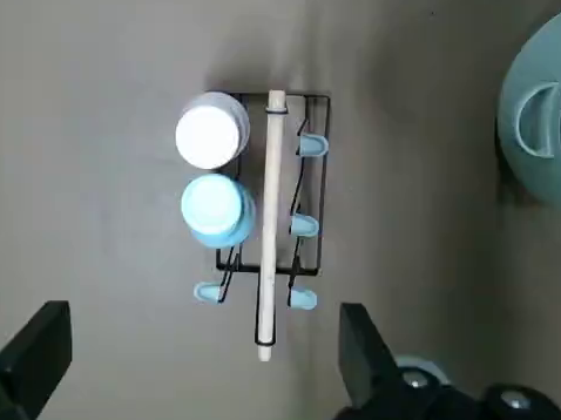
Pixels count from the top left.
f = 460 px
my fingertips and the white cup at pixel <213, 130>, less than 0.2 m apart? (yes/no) No.
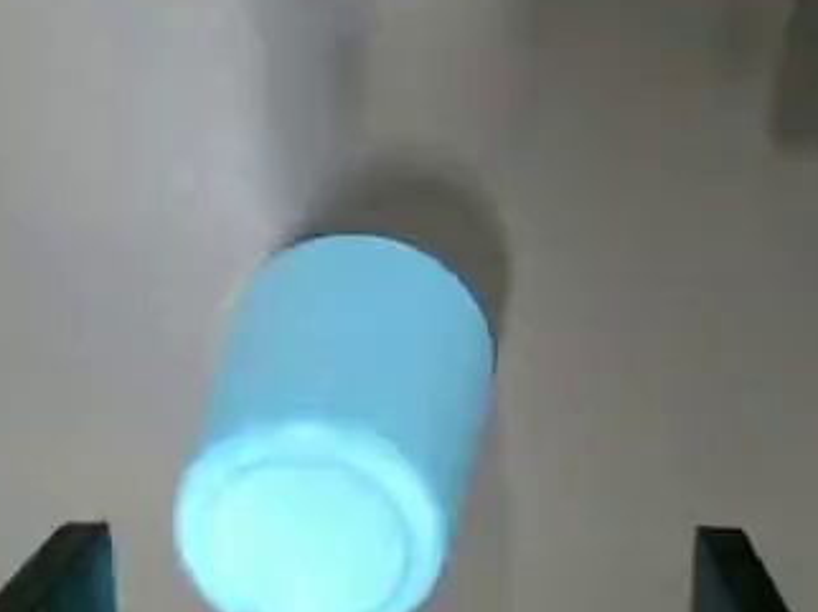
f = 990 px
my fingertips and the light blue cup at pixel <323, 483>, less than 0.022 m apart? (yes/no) No.
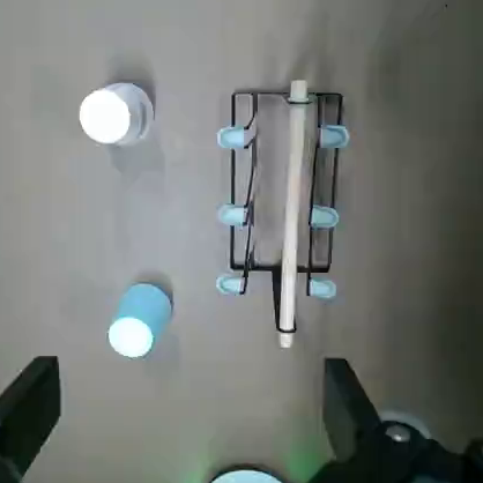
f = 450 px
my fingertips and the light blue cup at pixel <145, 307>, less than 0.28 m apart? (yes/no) No.
